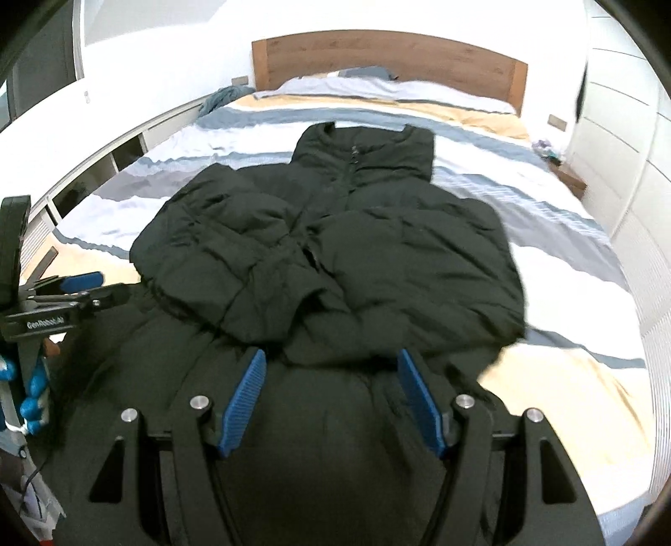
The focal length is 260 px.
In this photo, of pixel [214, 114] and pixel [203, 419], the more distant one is pixel [214, 114].
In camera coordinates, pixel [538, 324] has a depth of 25.2 centimetres.
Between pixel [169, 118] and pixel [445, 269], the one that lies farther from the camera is pixel [169, 118].
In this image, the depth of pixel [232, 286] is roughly 20.6 centimetres.
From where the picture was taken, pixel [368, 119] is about 83.3 centimetres away.
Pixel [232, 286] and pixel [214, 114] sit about 126.7 centimetres from each other.
